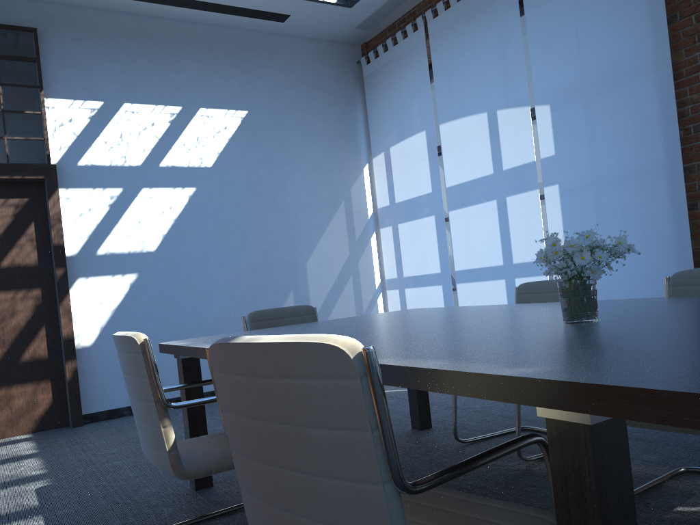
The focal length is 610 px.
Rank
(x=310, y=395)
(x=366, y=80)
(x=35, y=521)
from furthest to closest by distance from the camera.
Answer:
(x=366, y=80) → (x=35, y=521) → (x=310, y=395)

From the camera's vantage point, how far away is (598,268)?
6.31ft

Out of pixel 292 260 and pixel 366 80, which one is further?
pixel 366 80

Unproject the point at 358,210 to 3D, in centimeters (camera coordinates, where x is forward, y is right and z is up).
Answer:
(738, 10, 93)

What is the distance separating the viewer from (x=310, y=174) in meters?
7.07

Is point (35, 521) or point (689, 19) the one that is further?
point (689, 19)

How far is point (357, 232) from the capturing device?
735 centimetres

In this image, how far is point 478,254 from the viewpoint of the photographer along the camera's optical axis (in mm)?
5983

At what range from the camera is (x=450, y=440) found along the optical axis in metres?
3.74

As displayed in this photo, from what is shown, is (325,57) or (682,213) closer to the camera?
(682,213)

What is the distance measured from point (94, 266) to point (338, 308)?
8.93 ft

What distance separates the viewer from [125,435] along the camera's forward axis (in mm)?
4950

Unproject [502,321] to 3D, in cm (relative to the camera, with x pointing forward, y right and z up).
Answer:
(233, 59, -13)

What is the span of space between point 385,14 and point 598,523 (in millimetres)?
6636

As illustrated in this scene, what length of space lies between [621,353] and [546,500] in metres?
1.63

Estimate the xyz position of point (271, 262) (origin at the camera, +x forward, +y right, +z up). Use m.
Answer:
(6.75, -0.87, 0.27)

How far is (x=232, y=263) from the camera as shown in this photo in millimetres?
6514

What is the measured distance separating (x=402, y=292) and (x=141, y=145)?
3271 mm

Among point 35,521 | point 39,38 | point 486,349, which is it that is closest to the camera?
point 486,349

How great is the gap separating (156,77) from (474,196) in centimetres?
346

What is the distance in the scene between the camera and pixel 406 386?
137 centimetres

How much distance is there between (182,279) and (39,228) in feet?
4.53

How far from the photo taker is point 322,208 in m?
7.12
